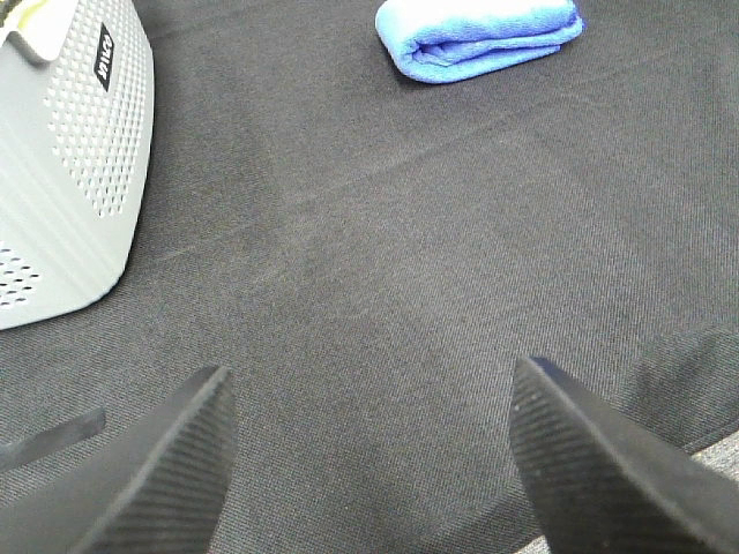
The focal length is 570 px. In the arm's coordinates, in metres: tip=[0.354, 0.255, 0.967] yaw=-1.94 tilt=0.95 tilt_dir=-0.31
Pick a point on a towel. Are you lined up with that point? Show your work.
Towel: at (440, 40)
Spot straight below the gripper: (387, 543)
Error right in the image ≈ 0.052 m
Error up in the image ≈ 0.381 m
Image right, in the arm's axes = (cos(yaw), sin(yaw)) = (cos(-1.94), sin(-1.94)) = (-0.361, -0.933)
Image up, in the arm's axes = (-sin(yaw), cos(yaw)) = (0.933, -0.361)
Move = error right × image right + error up × image up = 0.052 × (-0.361, -0.933) + 0.381 × (0.933, -0.361) = (0.337, -0.186) m
Target = tip + move = (0.354, 0.255) + (0.337, -0.186) = (0.691, 0.069) m
Length of the move = √(0.337² + (-0.186)²) = 0.385 m
Lined up (within 0.02 m)? 0.385 ≥ 0.02, so no
